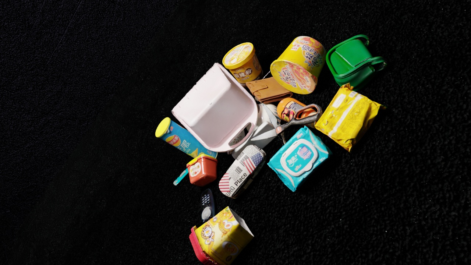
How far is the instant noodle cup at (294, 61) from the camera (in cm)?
94.1
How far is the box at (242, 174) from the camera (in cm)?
93.2
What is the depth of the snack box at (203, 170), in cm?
108.9
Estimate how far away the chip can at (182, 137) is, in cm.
111.0
